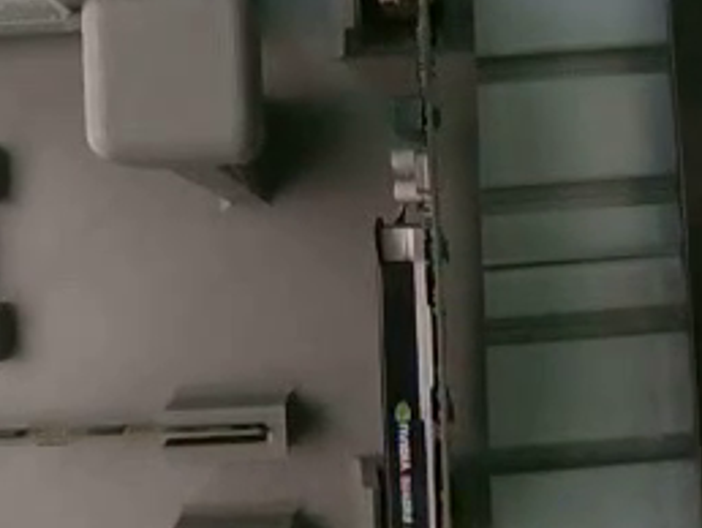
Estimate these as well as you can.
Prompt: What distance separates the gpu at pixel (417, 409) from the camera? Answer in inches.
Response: 9.7in from the camera.

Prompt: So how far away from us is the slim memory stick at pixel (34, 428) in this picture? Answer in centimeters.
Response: Estimated at 32.0cm.

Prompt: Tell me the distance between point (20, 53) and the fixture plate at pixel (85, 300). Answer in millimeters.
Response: Straight line: 76mm.

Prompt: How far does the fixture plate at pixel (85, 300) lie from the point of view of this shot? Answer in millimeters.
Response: Around 322mm.

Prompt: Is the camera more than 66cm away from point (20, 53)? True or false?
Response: False.

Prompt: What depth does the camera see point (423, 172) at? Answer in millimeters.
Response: Estimated at 243mm.

